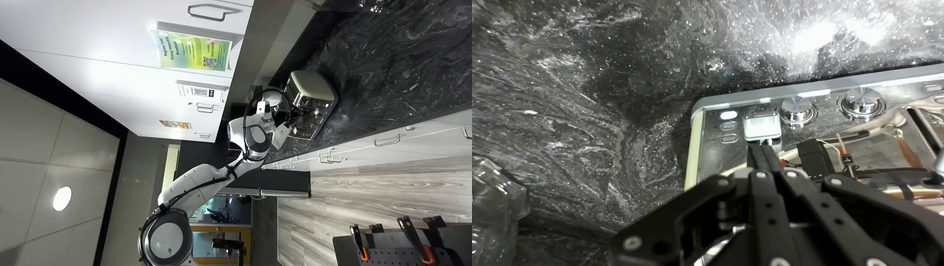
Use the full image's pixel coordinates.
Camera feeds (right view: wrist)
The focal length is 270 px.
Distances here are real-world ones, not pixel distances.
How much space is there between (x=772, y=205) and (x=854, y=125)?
184 millimetres

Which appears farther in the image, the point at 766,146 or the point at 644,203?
the point at 644,203

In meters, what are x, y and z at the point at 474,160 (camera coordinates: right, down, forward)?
(-0.350, 0.039, 0.402)

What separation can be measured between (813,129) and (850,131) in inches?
1.24

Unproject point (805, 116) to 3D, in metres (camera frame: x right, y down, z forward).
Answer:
(0.088, -0.016, 0.249)

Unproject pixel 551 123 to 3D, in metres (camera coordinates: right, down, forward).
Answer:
(-0.204, -0.014, 0.349)

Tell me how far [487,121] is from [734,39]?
1.111 ft

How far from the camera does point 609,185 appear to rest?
1.406 feet

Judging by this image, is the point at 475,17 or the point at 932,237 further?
the point at 475,17

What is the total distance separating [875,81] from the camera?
26.2cm

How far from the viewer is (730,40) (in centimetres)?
26.5

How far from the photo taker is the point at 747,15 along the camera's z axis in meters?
0.250

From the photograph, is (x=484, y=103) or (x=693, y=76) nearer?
(x=693, y=76)

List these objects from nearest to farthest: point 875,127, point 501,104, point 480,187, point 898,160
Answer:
point 898,160
point 875,127
point 501,104
point 480,187

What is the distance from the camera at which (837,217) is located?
0.090m

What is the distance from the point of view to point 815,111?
256 millimetres

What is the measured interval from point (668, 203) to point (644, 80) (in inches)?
8.67

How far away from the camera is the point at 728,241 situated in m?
0.089

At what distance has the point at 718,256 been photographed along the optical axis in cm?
8.3

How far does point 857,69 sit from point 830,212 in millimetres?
238

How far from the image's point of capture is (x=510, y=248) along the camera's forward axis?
17.63 inches

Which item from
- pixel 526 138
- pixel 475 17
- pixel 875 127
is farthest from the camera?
pixel 526 138
